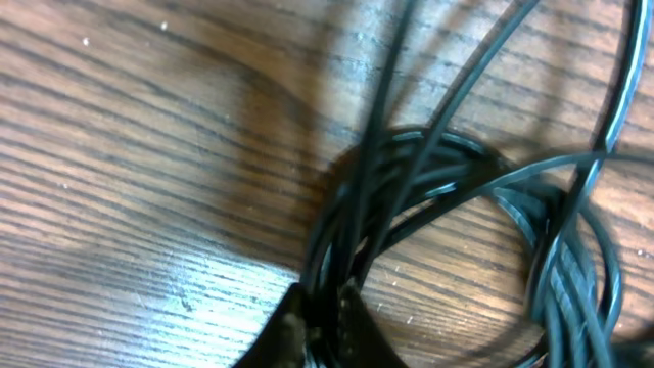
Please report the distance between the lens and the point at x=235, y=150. Roughly 0.094 m from the viewpoint.
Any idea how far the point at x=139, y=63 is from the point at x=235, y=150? Approximately 0.032 m.
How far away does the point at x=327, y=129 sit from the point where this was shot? I'd estimate 0.095 m.
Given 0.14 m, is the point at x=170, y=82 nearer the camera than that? Yes
